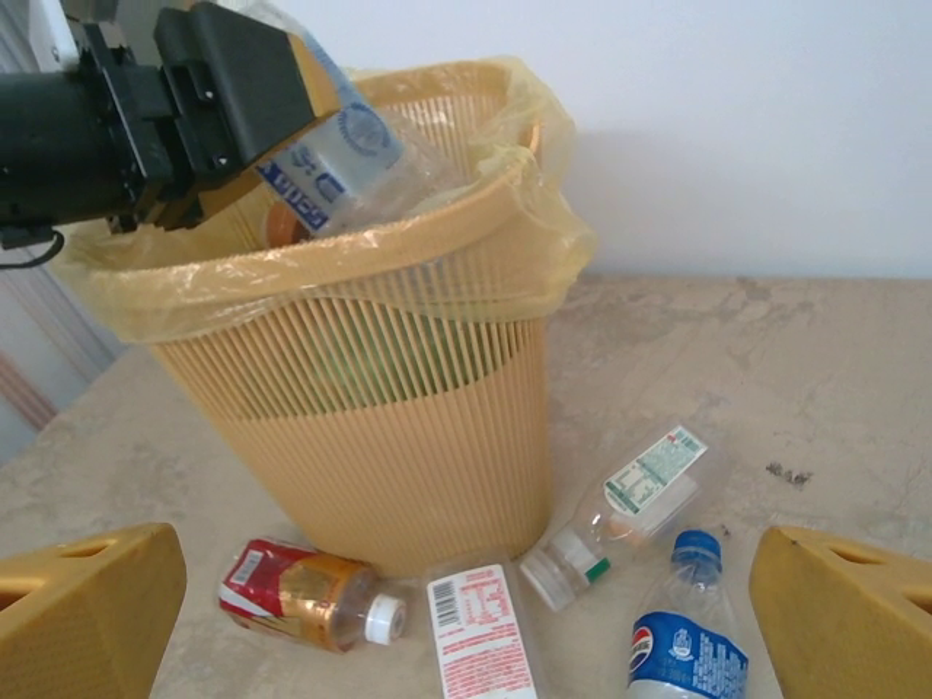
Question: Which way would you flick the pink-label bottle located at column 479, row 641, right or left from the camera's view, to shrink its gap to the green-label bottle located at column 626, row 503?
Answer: Right

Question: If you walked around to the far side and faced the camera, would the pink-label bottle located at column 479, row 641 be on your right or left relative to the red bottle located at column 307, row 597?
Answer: Left

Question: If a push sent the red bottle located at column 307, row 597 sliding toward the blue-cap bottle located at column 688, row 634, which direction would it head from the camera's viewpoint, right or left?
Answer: Right

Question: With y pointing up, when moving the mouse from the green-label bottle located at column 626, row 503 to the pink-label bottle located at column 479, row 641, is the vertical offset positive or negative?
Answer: Negative

